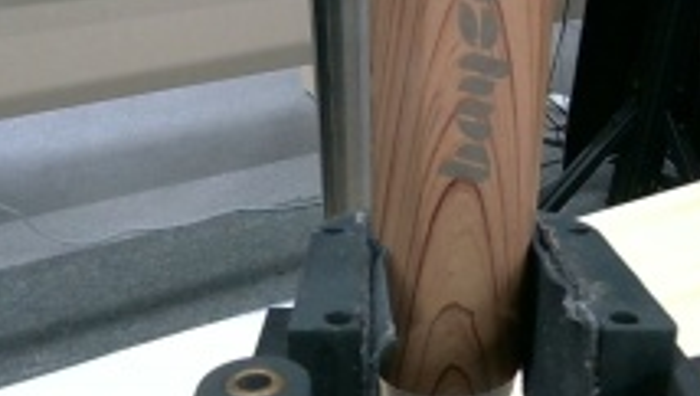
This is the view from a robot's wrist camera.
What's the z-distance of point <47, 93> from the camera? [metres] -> around 1.510 m
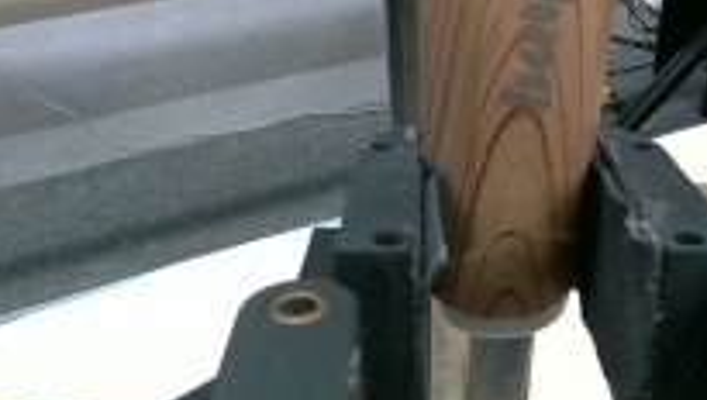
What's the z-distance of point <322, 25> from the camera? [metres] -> around 2.082 m
